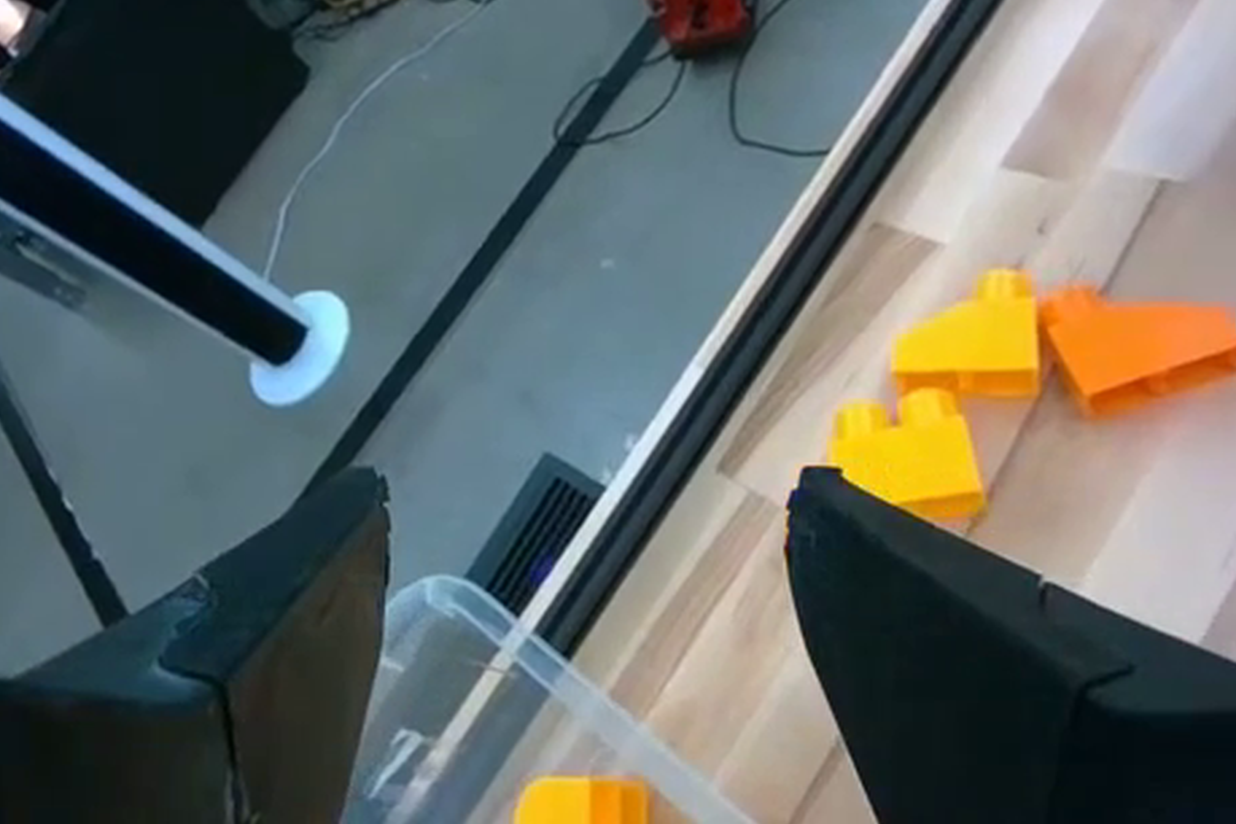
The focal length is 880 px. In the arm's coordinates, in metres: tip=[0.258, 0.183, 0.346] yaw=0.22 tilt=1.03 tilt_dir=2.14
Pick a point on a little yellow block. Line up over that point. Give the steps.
Little yellow block: pixel (968, 354)
Where the gripper would land: (957, 805)
Error right in the image: about 0.058 m
Error up in the image: about 0.186 m
Image right, in the arm's axes = (cos(yaw), sin(yaw)) = (cos(0.22), sin(0.22)) = (0.976, 0.218)
Image up, in the arm's axes = (-sin(yaw), cos(yaw)) = (-0.218, 0.976)
Move = error right * image right + error up * image up = 0.058 * (0.976, 0.218) + 0.186 * (-0.218, 0.976) = (0.016, 0.194) m
New position = tip + move = (0.258, 0.183) + (0.016, 0.194) = (0.274, 0.377) m
Distance to move = sqrt(0.016^2 + 0.194^2) = 0.195 m
Lined up before the move (within 0.02 m)? 0.195 >= 0.02, so no
